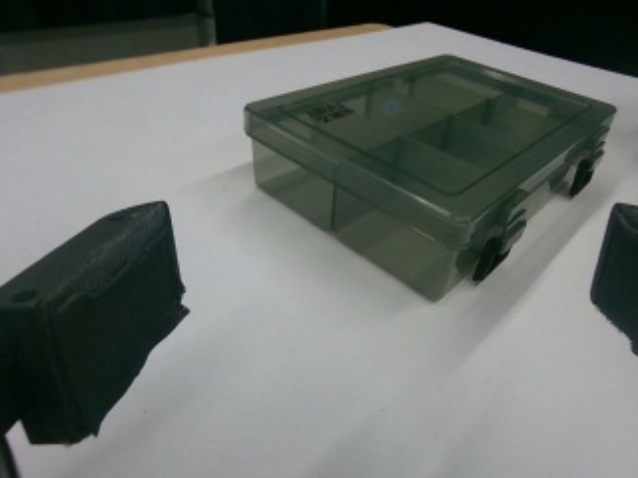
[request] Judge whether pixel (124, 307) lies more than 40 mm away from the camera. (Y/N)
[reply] Y
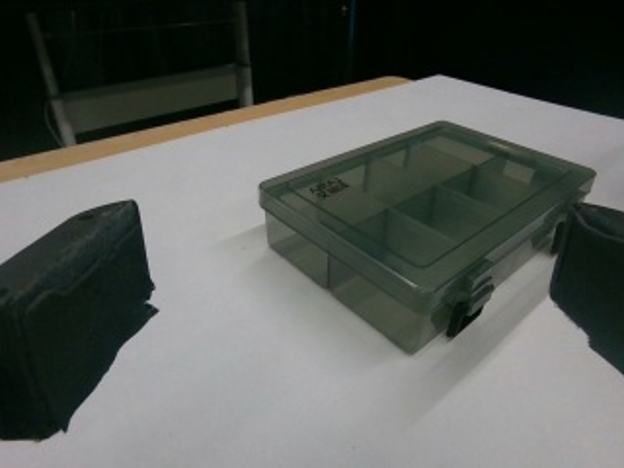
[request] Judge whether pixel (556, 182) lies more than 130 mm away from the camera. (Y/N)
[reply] Y
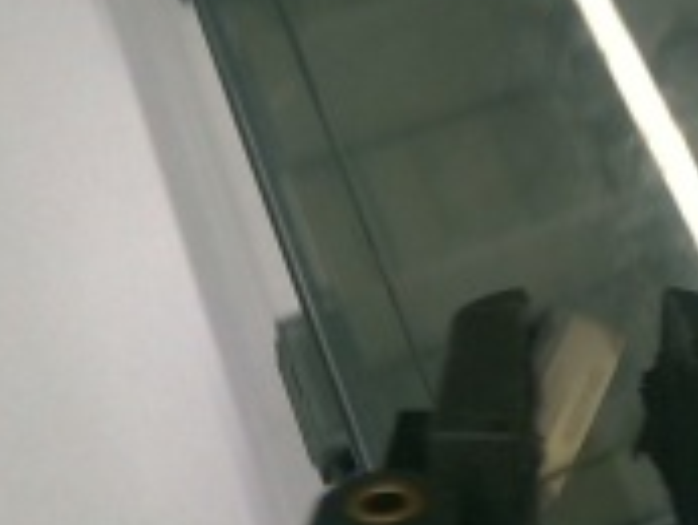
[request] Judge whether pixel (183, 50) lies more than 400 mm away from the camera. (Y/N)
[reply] N
